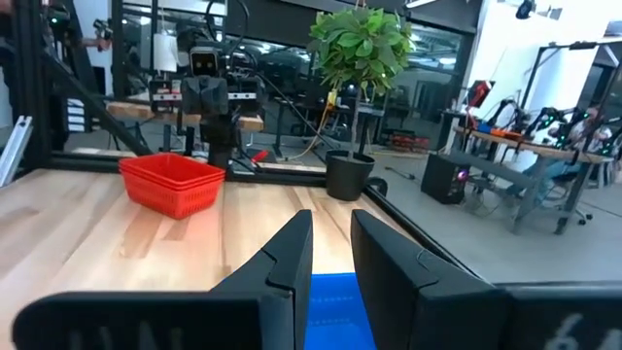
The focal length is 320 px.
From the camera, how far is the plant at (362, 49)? Around 0.59 metres.
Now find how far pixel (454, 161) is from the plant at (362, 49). Around 3.42 metres, point to point.
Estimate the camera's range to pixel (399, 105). The depth is 5.35 metres.
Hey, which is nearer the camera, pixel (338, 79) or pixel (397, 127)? Pixel (338, 79) sits closer.
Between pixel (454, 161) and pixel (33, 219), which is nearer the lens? The nearer one is pixel (33, 219).
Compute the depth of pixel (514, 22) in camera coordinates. I'd say 4.65 metres.
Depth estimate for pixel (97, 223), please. 0.48 metres from the camera.
